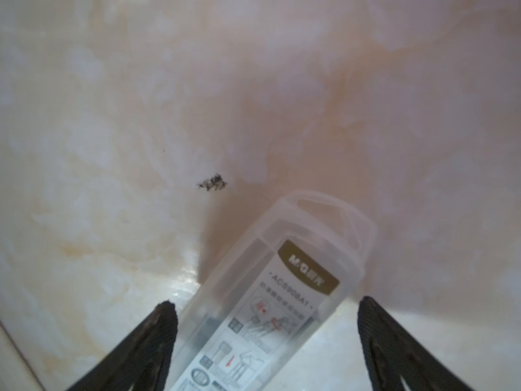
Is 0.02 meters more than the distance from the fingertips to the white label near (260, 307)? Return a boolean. true
